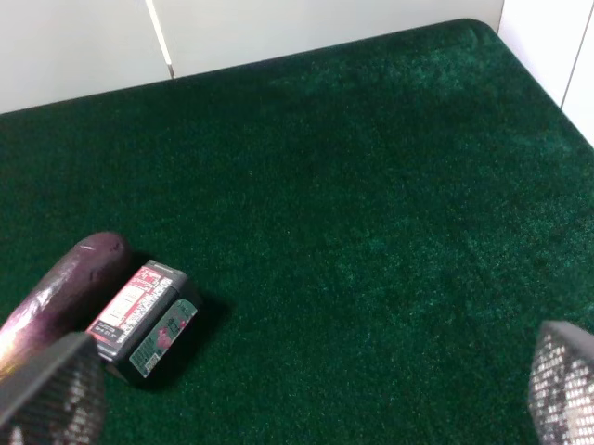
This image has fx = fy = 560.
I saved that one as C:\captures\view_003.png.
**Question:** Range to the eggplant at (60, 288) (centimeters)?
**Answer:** approx. 42.6 cm

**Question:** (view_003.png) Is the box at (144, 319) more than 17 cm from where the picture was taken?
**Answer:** yes

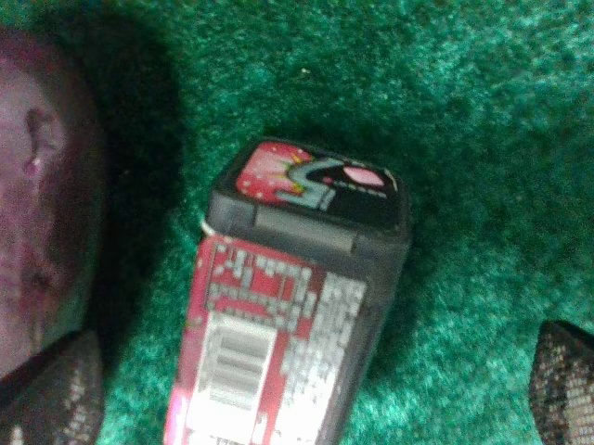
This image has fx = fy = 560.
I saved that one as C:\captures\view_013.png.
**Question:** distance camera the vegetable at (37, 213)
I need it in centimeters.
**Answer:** approx. 11.7 cm

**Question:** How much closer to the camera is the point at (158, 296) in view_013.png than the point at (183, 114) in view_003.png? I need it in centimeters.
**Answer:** 44.9 cm

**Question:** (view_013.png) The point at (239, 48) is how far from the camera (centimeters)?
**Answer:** approx. 13.8 cm

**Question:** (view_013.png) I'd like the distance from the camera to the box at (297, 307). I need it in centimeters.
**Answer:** approx. 11.3 cm

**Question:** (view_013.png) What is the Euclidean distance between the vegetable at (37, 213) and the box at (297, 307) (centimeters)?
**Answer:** approx. 5.7 cm

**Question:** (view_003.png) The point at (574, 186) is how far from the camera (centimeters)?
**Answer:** approx. 50.1 cm

